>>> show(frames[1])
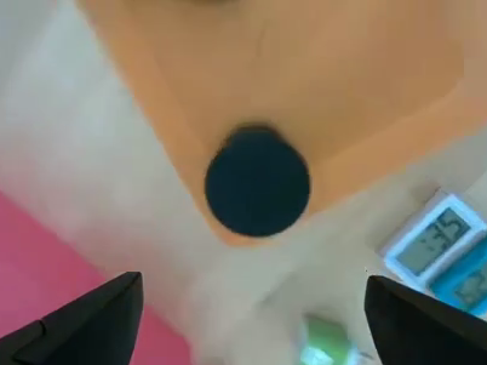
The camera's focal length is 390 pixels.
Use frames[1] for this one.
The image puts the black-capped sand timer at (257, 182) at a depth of 17 centimetres.
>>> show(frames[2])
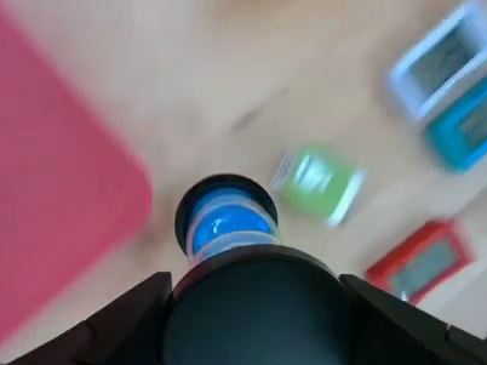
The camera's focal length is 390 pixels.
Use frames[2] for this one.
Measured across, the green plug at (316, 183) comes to 3 centimetres.
